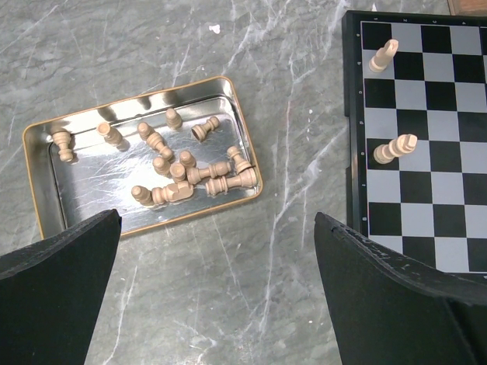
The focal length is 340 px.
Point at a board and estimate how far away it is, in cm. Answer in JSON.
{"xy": [456, 205], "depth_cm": 32.1}
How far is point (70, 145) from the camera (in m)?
0.334
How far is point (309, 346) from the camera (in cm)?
31.4
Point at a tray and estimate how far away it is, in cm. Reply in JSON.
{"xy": [81, 186], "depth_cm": 33.0}
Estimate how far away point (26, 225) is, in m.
0.324
